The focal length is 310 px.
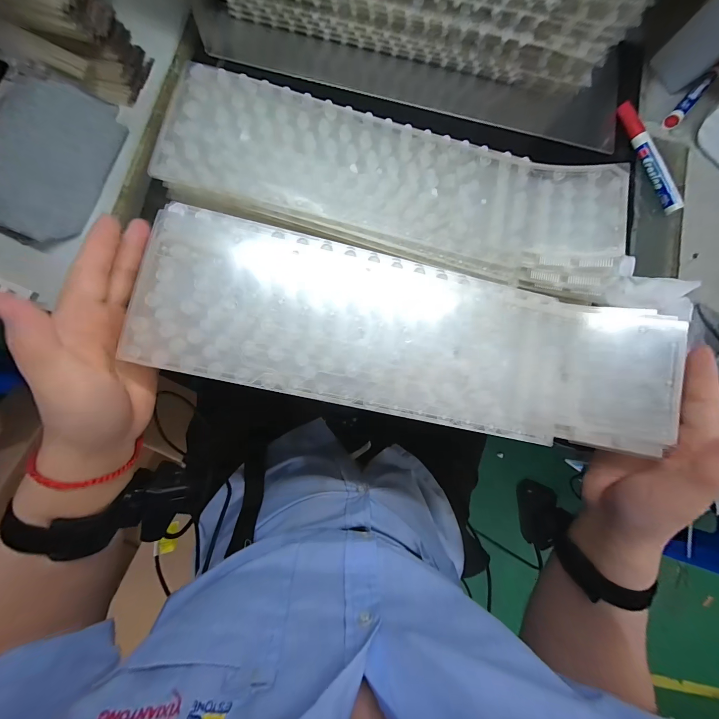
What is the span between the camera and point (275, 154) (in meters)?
0.263

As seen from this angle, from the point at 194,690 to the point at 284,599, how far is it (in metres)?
0.070

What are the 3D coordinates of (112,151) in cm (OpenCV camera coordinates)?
(-24.0, -20.3, 29.7)

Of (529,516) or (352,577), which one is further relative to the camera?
(529,516)

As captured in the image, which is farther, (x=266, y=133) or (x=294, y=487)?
(x=294, y=487)

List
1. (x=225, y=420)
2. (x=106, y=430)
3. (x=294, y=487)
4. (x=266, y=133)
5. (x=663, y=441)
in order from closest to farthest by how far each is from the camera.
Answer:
(x=106, y=430), (x=663, y=441), (x=266, y=133), (x=294, y=487), (x=225, y=420)

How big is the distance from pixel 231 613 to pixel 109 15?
1.768 ft

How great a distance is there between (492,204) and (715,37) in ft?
1.155

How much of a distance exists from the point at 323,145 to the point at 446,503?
1.597 ft

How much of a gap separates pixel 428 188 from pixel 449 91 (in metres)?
0.208

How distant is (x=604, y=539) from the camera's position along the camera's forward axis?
0.812 feet

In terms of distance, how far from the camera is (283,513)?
0.361 meters

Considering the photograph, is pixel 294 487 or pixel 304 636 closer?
pixel 304 636

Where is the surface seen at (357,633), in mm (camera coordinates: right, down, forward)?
(-1, 190, 211)

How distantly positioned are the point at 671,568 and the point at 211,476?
5.922ft

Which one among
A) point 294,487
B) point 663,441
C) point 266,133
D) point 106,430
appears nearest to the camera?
point 106,430

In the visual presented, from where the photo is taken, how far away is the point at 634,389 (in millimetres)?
236

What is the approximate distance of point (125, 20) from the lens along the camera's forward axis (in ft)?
1.044

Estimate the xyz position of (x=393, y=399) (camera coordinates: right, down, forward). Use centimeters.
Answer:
(2.6, 3.0, 22.8)

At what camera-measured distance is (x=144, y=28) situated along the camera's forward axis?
1.061 feet

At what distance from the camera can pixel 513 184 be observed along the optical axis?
0.294 metres

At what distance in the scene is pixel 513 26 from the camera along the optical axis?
30.8 centimetres

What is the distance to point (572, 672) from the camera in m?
0.284
